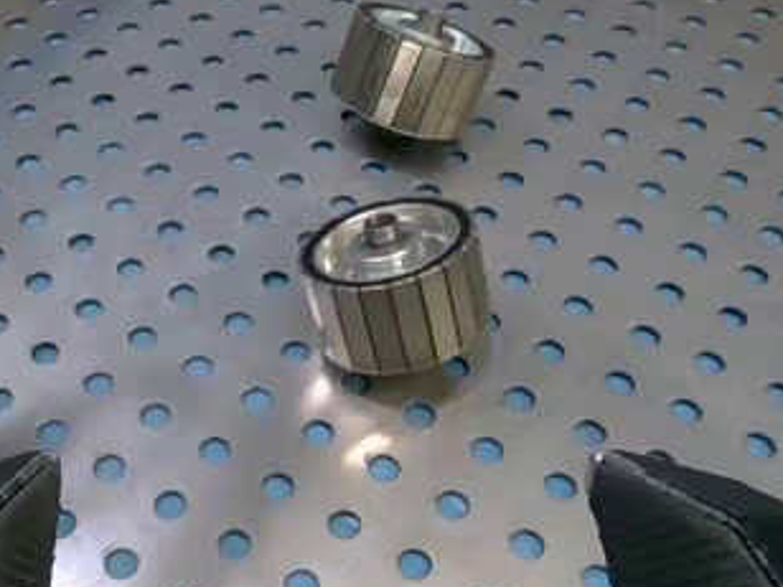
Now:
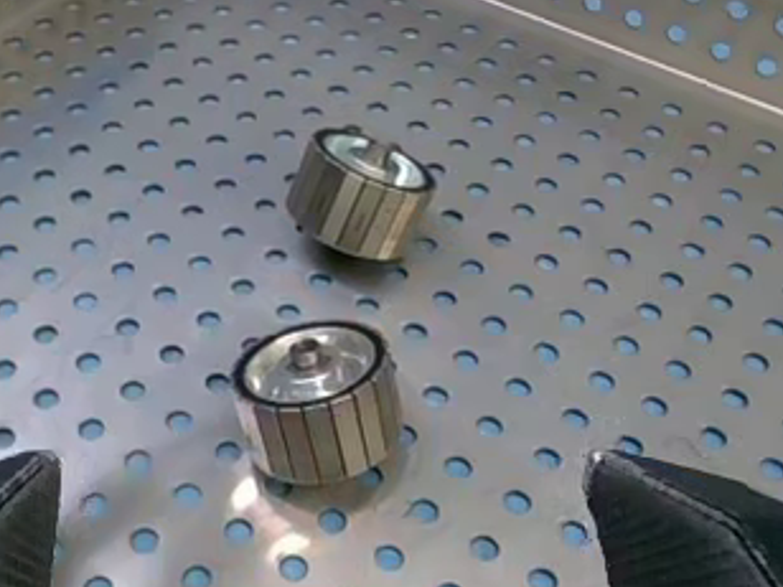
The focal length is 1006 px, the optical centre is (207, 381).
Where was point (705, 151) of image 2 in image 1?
[768, 14]
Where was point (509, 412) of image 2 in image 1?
[597, 291]
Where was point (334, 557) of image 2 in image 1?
[426, 454]
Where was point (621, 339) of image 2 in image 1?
[708, 208]
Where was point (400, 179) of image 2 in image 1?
[457, 48]
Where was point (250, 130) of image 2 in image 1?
[277, 23]
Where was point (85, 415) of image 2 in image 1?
[133, 323]
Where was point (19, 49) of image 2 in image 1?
out of view
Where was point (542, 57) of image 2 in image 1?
out of view
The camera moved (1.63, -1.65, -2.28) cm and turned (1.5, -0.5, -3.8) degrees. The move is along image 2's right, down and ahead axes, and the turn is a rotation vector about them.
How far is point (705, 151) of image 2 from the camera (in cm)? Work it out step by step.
In image 1: (768, 14)
Lens distortion: too large to triangulate
Estimated depth ≈ 31.5 cm
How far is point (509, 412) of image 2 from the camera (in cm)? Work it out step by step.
In image 1: (597, 291)
Lens distortion: small
Corrected for the turn = (597, 291) rotated by (-1.5, 0.5, 3.8) degrees = (611, 344)
Shift in x = 611 - 509 = 102 px
Pixels from centre = 611 - 207 = 404 px
Depth = (focal length × move right - pixels from centre × move ahead) / shift = (1006 × 1.63 - 404 × (-2.28)) / 102 = (1639.78 - (-921.12)) / 102 = 2560.9 / 102 = 25.1 cm
